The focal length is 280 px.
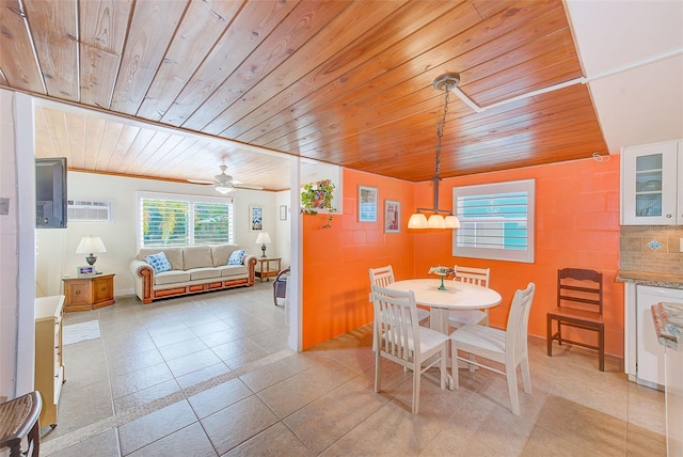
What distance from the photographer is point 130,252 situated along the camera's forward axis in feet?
17.7

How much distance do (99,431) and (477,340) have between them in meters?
2.77

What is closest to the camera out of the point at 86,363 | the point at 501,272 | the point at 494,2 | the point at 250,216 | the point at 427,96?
the point at 494,2

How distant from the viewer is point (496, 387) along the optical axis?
238cm

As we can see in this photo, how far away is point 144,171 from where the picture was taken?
488 cm

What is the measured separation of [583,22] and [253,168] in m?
4.12

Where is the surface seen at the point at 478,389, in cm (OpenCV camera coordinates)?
(116, 136, 235)

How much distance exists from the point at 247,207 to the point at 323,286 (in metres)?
4.42

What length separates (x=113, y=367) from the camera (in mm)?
2656

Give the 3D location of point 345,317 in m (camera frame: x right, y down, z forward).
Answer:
(0.05, 1.13, 3.53)

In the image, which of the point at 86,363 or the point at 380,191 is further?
the point at 380,191

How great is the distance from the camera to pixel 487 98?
1.67m

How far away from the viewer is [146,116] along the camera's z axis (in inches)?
78.8

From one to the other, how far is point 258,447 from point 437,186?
2.16m

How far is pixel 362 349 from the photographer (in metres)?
3.08

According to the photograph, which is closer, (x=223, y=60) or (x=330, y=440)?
(x=223, y=60)

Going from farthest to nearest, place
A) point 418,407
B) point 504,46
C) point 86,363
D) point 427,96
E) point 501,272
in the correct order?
point 501,272, point 86,363, point 418,407, point 427,96, point 504,46

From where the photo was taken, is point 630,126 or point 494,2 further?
point 630,126

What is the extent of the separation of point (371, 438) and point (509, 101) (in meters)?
2.29

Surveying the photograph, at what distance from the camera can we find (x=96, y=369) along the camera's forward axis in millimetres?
2607

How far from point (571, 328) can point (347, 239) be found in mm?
2748

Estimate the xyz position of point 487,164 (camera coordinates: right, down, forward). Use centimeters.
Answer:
(176, -77, 337)

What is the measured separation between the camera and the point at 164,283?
16.4ft
